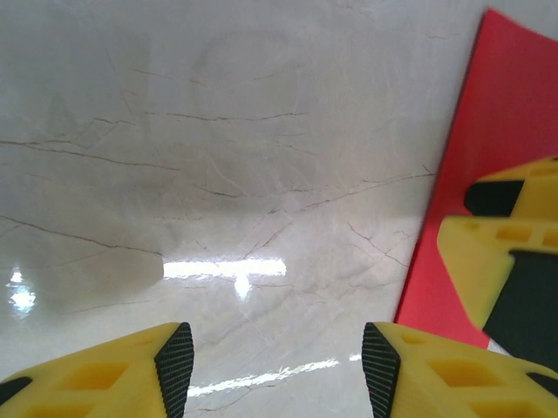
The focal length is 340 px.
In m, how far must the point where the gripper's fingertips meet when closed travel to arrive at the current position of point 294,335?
0.054

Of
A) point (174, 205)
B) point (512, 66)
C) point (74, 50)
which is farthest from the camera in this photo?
point (512, 66)

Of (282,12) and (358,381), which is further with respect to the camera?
(358,381)

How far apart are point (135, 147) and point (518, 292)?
12.1 cm

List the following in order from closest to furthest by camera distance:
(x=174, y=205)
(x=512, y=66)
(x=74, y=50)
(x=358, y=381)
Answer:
(x=74, y=50), (x=174, y=205), (x=512, y=66), (x=358, y=381)

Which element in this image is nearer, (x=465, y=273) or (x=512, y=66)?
(x=465, y=273)

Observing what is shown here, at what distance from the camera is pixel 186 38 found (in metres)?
0.088

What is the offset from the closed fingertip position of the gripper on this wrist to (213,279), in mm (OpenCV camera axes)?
(-21, -12, 23)

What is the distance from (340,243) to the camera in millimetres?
138

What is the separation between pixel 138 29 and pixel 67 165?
0.038 meters

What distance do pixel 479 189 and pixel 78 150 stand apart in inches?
6.36

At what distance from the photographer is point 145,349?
0.073 m

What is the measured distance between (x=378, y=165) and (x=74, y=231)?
10.6 cm

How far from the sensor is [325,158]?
12.0 centimetres

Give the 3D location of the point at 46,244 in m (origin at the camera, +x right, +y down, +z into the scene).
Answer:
(-0.060, 0.009, 0.089)

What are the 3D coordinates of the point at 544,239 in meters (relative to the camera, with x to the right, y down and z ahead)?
(0.086, 0.009, 0.108)

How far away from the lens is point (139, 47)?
8.4 centimetres

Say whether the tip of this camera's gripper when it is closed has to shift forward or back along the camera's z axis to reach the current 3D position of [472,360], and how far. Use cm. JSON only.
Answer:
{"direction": "back", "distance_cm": 2.5}

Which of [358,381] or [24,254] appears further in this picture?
[358,381]

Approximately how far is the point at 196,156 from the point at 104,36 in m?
0.037

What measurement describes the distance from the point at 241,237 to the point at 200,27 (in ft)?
0.208

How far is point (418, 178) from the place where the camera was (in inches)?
5.73

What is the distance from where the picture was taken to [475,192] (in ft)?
0.522

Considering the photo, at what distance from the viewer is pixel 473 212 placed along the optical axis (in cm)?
16.3

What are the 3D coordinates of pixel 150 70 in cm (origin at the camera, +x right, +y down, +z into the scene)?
(-3.2, -3.6, 8.7)

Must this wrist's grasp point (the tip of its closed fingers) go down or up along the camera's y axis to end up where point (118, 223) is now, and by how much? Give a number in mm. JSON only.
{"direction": "up", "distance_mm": 31}

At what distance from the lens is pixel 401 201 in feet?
0.478
